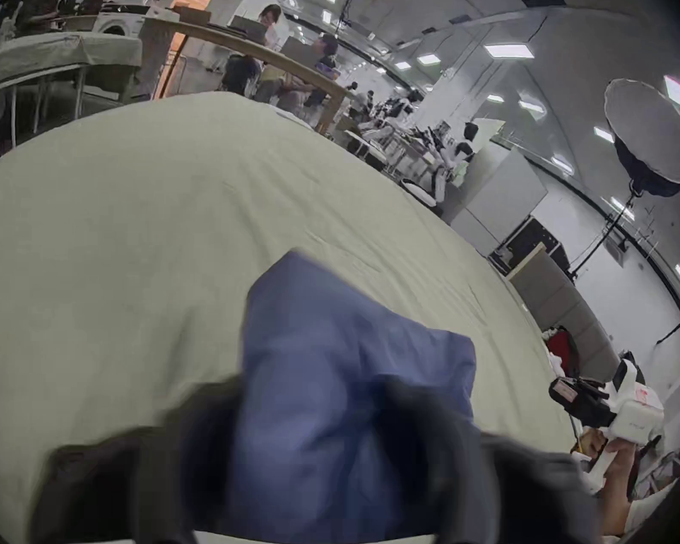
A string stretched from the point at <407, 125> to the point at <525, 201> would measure 213 cm.
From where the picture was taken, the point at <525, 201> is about 294 cm away.
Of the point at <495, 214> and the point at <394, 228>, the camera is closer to the point at <394, 228>.
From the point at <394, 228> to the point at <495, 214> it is 353 cm.
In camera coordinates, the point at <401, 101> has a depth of 297 cm.
